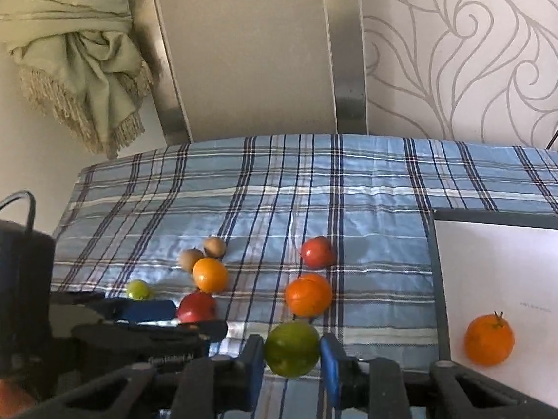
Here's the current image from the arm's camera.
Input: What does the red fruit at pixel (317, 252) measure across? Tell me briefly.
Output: Looks like 1.2 inches.
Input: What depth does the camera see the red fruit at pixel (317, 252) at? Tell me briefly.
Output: Maybe 13.4 inches.
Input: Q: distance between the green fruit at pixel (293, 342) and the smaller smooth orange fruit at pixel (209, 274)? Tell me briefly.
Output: Approximately 8.0 inches.
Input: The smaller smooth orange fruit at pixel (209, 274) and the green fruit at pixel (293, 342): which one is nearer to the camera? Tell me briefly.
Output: The closer one is the green fruit.
